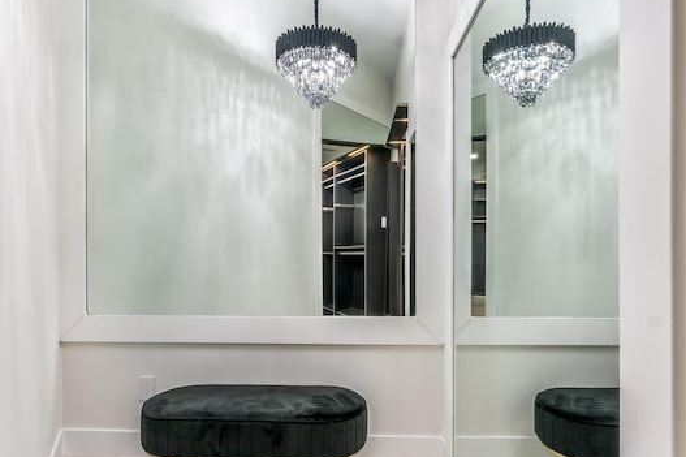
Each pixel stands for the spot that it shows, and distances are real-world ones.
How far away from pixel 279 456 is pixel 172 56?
1822 millimetres

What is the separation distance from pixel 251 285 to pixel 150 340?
522 mm

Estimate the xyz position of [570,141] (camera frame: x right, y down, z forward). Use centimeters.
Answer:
(44, -17, 86)

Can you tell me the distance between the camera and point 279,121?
215 centimetres

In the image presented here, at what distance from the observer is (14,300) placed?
1.49m

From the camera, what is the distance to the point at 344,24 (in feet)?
6.86

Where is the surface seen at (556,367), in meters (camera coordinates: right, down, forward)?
(0.45, 0.29, 0.93)

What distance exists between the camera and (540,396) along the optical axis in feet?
3.29

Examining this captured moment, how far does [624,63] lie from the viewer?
0.68m

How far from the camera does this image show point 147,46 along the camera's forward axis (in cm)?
217

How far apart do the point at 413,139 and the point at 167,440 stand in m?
1.62

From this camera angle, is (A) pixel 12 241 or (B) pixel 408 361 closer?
(A) pixel 12 241

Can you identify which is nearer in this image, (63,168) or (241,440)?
(241,440)

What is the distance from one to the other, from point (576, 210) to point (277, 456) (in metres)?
1.43

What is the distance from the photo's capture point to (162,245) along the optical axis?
215 cm

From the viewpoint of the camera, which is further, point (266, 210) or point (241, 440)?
point (266, 210)

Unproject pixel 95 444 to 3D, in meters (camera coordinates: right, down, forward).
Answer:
(-1.15, 1.00, 2.10)

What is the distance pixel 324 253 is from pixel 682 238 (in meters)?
1.65

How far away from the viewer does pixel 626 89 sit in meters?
0.67

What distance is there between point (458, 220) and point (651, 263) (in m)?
1.18

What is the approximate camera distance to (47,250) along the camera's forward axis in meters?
1.90
